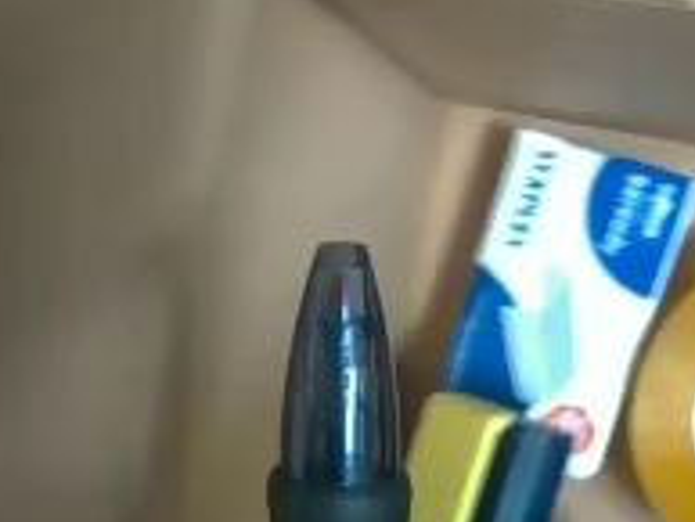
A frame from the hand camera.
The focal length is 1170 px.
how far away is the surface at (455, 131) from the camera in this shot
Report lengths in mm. 199 millimeters, roughly.
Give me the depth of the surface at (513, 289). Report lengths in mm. The depth is 188 millimeters.
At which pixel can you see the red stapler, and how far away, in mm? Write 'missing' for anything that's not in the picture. missing
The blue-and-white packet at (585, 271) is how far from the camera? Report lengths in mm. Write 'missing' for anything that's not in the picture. Roughly 187 millimeters.
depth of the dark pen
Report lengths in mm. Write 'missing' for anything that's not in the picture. It's 80 millimeters away.
